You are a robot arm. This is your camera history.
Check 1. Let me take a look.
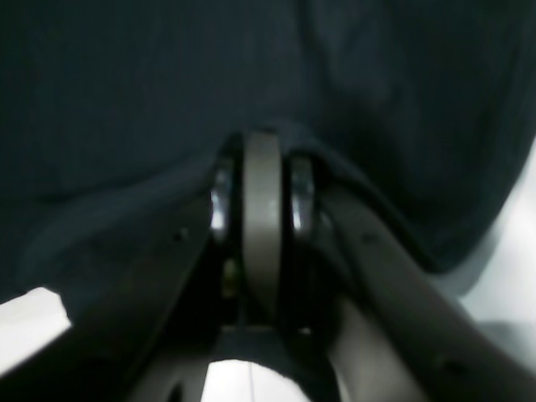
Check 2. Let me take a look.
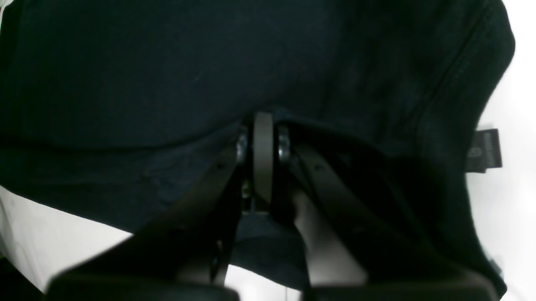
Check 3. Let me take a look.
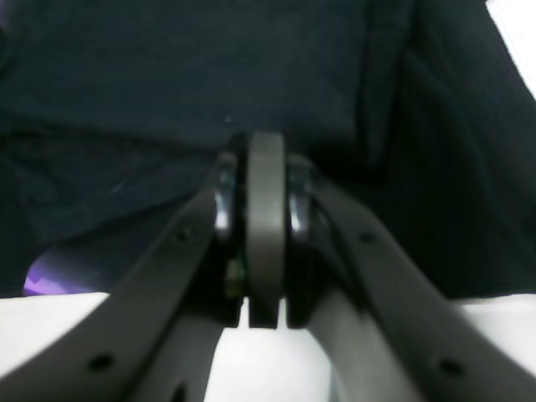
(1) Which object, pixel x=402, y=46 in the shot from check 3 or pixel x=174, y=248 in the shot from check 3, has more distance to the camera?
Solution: Pixel x=402, y=46 in the shot from check 3
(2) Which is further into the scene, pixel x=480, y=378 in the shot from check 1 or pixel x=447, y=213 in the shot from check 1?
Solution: Pixel x=447, y=213 in the shot from check 1
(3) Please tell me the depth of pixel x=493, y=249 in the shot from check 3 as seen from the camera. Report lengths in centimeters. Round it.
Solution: 16 centimetres
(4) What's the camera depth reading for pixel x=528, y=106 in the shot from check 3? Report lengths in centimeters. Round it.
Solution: 16 centimetres
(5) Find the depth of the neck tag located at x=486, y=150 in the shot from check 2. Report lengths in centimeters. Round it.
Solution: 14 centimetres
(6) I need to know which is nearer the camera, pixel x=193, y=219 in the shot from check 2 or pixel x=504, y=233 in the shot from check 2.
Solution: Pixel x=193, y=219 in the shot from check 2
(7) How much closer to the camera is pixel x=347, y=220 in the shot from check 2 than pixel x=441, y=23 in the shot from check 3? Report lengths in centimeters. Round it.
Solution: 10 centimetres
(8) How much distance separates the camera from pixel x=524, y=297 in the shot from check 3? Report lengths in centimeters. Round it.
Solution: 16 centimetres
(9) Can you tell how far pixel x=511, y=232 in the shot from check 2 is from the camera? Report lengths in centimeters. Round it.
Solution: 14 centimetres
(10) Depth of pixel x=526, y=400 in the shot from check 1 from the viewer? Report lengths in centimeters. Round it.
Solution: 5 centimetres
